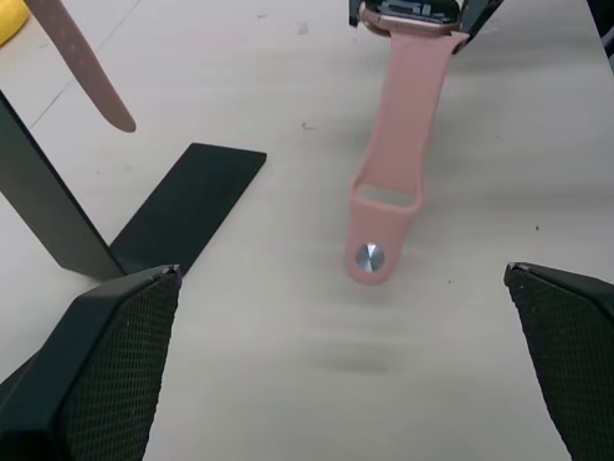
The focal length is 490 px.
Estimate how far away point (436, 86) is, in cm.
18.1
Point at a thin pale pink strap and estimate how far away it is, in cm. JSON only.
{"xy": [392, 165], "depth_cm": 17.9}
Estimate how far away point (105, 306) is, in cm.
7.2
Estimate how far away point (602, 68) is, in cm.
30.3
